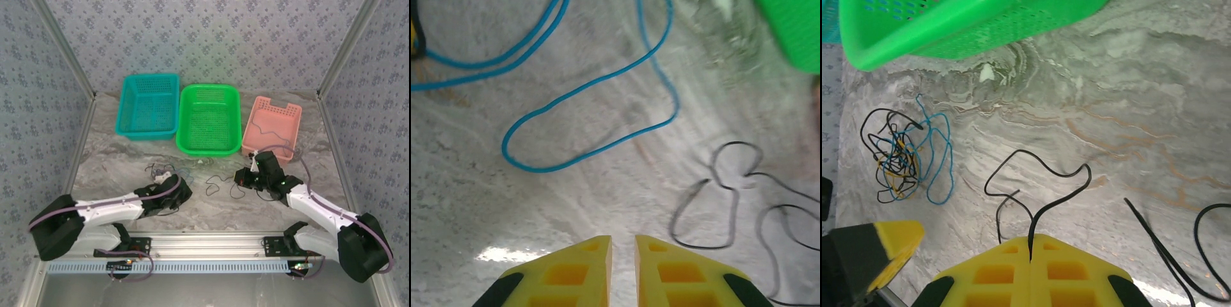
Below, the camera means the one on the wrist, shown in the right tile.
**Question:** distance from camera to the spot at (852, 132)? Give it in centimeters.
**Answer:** Approximately 51.4 centimetres.

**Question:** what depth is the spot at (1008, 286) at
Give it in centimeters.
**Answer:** Approximately 6.0 centimetres.

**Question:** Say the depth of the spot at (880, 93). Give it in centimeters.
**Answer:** Approximately 41.9 centimetres.

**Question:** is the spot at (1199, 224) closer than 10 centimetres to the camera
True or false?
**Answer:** False.

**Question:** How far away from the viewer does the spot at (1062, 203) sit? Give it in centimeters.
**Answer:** Approximately 18.3 centimetres.

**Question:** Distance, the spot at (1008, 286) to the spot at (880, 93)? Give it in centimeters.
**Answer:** Approximately 45.4 centimetres.

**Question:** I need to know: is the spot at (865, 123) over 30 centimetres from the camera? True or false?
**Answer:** True.

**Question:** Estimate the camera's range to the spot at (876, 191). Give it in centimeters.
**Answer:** Approximately 42.2 centimetres.

